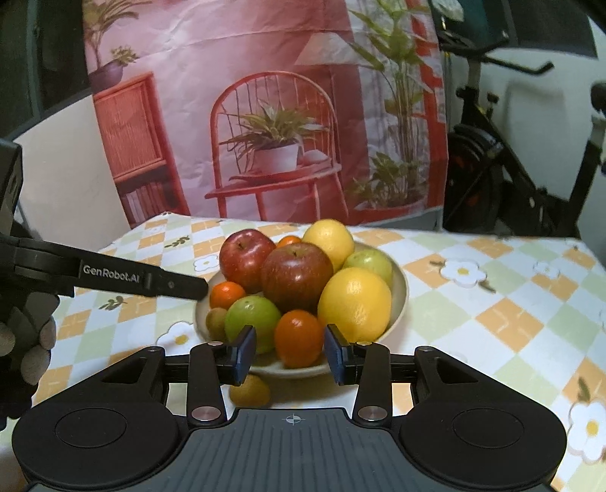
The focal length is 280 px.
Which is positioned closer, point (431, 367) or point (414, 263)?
point (431, 367)

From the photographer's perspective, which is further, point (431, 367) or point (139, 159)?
point (139, 159)

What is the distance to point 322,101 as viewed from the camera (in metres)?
0.800

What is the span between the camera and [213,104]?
0.721 meters

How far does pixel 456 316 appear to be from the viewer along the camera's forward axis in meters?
0.217

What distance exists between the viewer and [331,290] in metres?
0.203

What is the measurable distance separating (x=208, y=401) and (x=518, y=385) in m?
0.209

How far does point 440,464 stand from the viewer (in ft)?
0.123

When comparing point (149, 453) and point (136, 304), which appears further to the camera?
point (136, 304)

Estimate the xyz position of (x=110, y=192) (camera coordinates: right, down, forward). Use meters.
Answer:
(-0.763, -0.304, 0.996)

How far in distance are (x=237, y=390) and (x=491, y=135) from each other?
3.963 ft

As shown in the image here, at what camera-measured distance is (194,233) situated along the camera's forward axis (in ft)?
1.612

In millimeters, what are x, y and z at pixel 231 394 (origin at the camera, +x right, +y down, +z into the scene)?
(-40, 87, 173)

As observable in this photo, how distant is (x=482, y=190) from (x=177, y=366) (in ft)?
4.098

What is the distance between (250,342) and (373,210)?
1010 mm

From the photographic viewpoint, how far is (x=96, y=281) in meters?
0.119

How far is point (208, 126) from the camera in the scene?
0.749 metres

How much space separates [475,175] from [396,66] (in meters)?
0.538

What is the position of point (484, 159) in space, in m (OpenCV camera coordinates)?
(0.763, -0.410, 0.858)

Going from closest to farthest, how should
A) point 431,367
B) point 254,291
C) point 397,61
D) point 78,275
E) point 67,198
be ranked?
point 431,367 < point 78,275 < point 254,291 < point 397,61 < point 67,198

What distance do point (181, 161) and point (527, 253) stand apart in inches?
34.12

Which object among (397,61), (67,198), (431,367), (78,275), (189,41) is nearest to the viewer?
(431,367)

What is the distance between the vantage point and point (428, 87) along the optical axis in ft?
2.754
